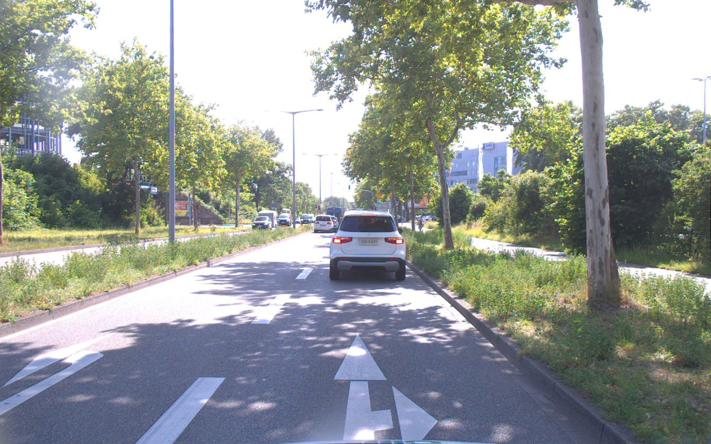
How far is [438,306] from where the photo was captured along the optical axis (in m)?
10.1

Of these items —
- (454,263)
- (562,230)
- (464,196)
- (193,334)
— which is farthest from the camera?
(464,196)

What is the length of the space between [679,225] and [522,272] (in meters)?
11.0

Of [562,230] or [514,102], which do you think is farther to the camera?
[562,230]

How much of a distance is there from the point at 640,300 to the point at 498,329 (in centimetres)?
326

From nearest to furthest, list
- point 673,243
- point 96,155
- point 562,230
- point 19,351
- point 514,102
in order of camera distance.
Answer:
point 19,351 < point 673,243 < point 514,102 < point 562,230 < point 96,155

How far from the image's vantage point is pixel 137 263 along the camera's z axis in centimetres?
1352

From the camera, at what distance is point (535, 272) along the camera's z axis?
12.5 m

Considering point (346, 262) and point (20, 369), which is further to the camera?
point (346, 262)

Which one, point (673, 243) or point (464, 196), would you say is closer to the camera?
point (673, 243)

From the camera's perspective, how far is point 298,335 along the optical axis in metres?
7.77

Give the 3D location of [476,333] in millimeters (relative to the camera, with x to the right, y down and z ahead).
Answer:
(1519, 1447, 7857)

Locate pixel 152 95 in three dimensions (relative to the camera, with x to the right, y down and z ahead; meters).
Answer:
(-13.00, -7.30, 37.28)

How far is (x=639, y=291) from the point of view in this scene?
9.45m

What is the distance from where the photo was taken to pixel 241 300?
1080 cm

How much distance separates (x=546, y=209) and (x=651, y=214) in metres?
8.81

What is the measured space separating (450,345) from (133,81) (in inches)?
1331

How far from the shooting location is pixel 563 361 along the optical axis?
5.51 m

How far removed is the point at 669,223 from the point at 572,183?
6353 millimetres

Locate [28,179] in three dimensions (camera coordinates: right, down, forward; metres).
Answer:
(-27.43, -3.05, 49.32)

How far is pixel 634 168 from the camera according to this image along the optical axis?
2264 centimetres

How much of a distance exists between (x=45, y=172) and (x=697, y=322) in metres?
61.0

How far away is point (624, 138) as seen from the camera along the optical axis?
75.1 feet
